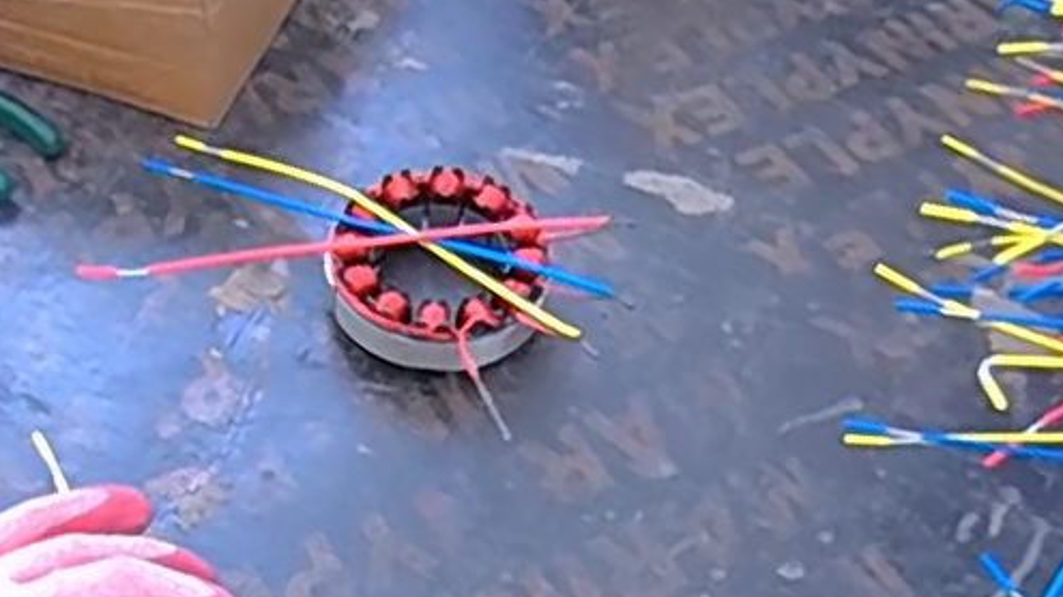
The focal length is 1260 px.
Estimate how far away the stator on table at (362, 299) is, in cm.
50.5
